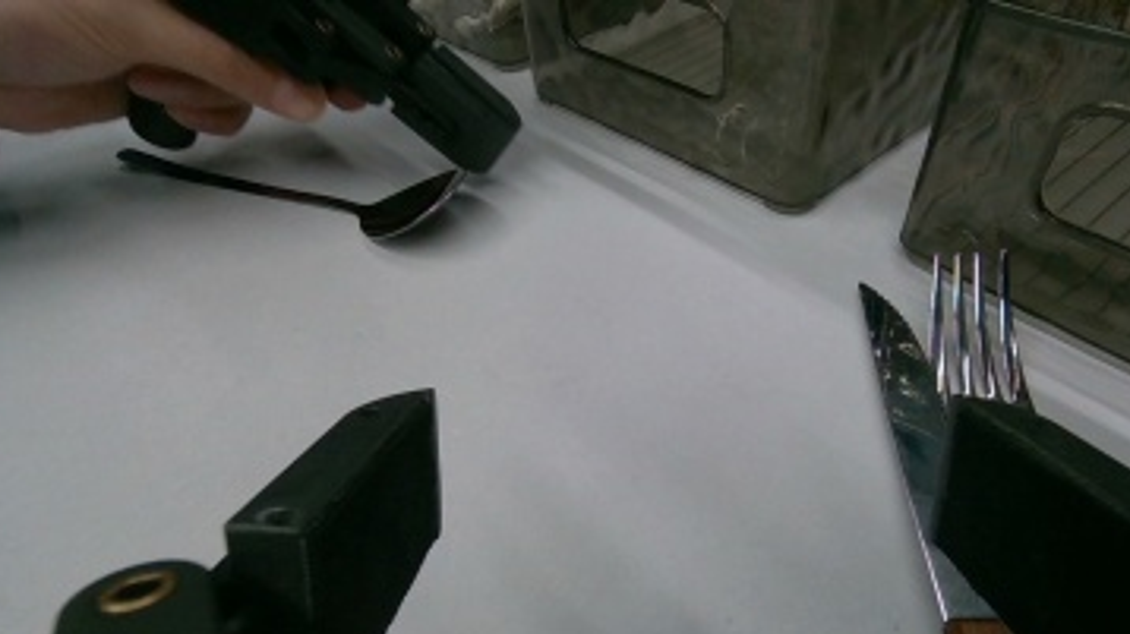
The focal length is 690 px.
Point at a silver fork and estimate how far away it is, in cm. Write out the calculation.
Position in the image: (980, 361)
Edges: (928, 339), (1012, 326)
Apparent size = √((1012 - 928)² + (339 - 326)²) = 85 px
Actual size ≈ 2.2 cm
Distance from the camera = focal length · actual size / apparent size = 690 · 2.2 / 85 = 17.9 cm
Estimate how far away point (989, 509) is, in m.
0.087
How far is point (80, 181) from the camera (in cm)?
29.7
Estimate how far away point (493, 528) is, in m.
0.164
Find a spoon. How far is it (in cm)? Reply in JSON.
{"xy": [411, 206], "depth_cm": 24.6}
